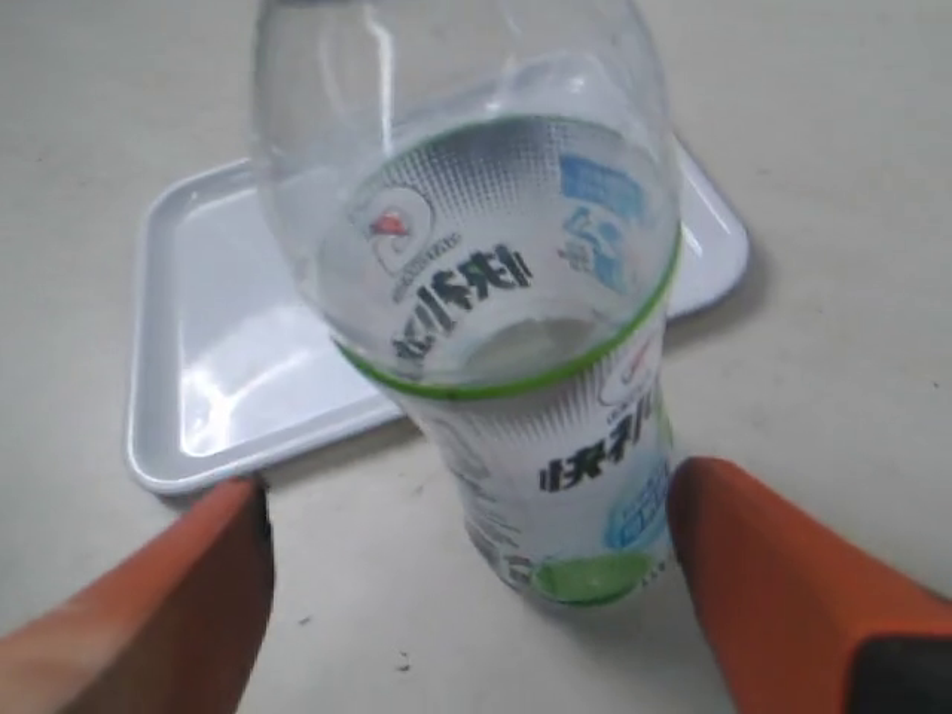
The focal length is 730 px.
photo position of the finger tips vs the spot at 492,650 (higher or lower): higher
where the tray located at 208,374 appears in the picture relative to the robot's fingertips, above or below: above
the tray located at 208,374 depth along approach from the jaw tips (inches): 8.2
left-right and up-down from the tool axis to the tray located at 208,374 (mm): 120 to the left, then 64 down
